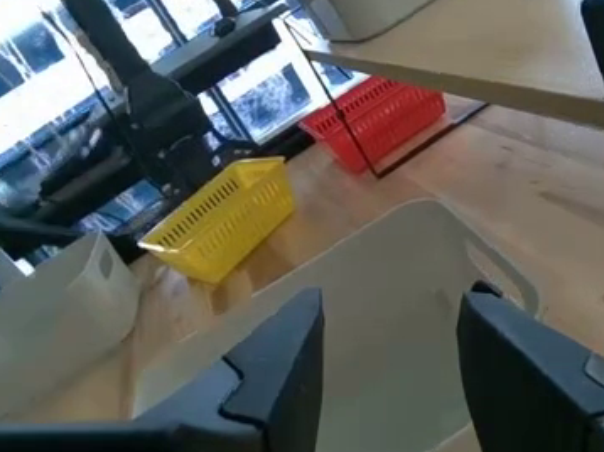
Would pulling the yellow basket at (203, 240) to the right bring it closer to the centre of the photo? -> yes
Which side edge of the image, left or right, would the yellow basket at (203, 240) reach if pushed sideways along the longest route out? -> right
